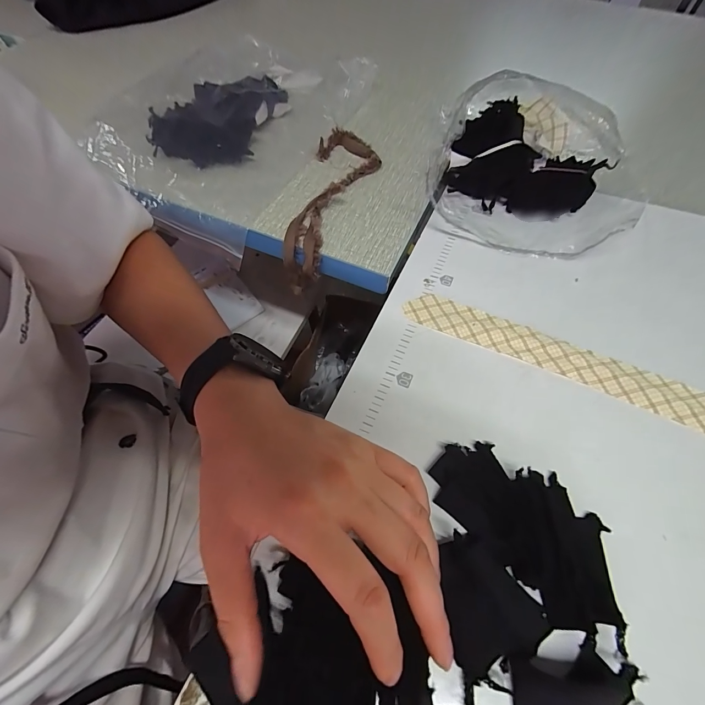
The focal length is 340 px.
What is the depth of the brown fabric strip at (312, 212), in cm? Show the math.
Endpoints: (369, 145), (290, 284)
Physical size ≈ 16.1 cm
Size in the image = √((369 - 290)² + (284 - 145)²) = 160 px
Depth = focal length · physical size / size in the image = 340 · 16.1 / 160 = 34.2 cm
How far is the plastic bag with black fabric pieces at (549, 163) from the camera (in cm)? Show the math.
Endpoints: (427, 191), (643, 191)
Physical size ≈ 20.0 cm
Size in the image = 643 - 427 = 216 px
Depth = focal length · physical size / size in the image = 340 · 20.0 / 216 = 31.5 cm
